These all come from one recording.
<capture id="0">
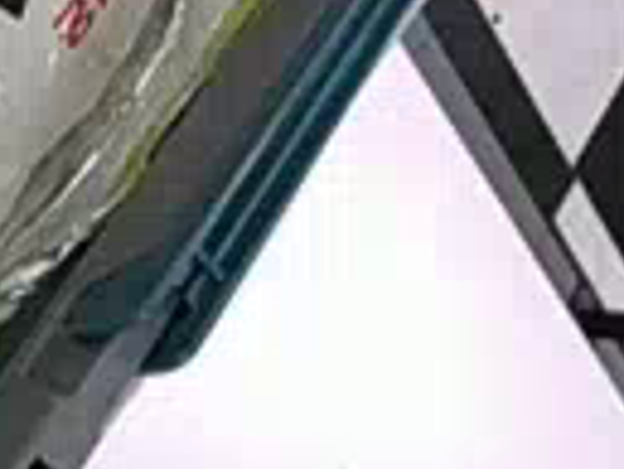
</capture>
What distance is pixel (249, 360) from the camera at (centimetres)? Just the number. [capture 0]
38.6
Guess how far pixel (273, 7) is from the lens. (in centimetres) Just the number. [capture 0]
19.9
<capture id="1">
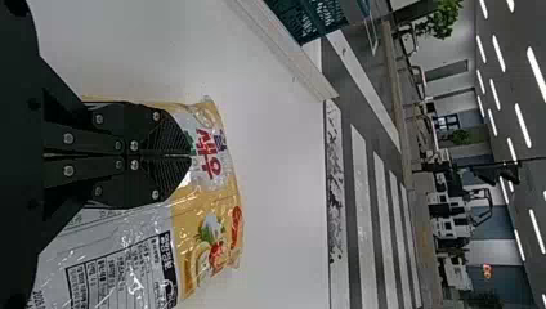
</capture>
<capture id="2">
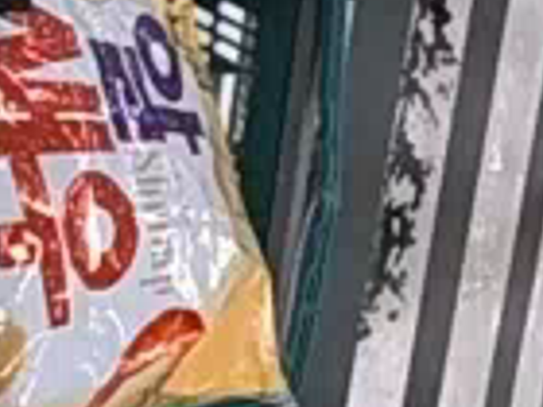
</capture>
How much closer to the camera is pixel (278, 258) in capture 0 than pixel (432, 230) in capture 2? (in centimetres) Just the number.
236.4
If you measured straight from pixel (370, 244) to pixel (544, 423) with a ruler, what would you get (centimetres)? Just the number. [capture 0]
13.7
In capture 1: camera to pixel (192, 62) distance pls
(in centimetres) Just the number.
34.3
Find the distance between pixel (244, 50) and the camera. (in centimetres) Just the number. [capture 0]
19.3
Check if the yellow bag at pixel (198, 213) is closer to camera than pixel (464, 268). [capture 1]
Yes
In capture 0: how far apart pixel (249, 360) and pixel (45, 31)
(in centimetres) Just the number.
22.6
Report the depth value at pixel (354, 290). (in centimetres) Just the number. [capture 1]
261.7
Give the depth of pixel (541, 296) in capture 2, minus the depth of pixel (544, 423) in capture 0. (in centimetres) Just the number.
345.4
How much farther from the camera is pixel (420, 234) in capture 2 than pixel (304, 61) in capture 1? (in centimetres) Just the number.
212.8
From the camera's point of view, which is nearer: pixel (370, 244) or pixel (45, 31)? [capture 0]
pixel (45, 31)
